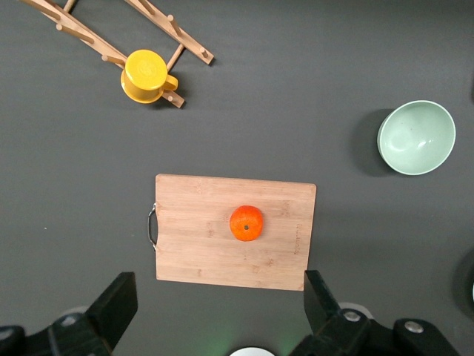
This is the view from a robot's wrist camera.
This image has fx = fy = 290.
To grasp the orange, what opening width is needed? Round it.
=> roughly 6 cm
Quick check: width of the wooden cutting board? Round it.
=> 32 cm or so.
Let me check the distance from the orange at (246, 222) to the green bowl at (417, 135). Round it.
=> About 37 cm, straight-line.
